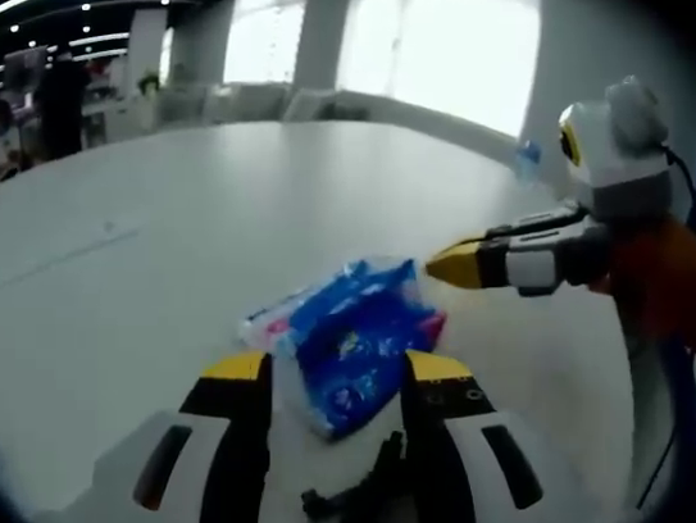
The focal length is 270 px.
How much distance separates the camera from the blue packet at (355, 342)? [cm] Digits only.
16.7
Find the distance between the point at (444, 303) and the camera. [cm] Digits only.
24.7
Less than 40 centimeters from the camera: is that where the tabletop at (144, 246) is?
yes
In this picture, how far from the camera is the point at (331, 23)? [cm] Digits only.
193.2
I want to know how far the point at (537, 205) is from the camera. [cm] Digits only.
68.1
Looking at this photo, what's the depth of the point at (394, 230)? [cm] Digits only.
35.0
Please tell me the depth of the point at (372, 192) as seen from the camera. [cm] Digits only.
45.2
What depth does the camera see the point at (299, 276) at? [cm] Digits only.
24.2
